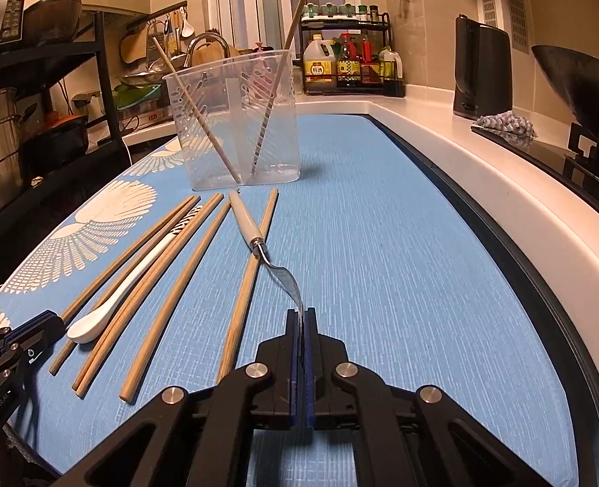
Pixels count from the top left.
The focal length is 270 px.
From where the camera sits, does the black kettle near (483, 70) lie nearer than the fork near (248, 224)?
Nope.

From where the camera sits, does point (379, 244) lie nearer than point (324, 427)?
Nope.

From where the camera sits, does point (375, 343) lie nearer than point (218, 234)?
Yep.

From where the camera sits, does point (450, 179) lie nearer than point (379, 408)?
Nope.

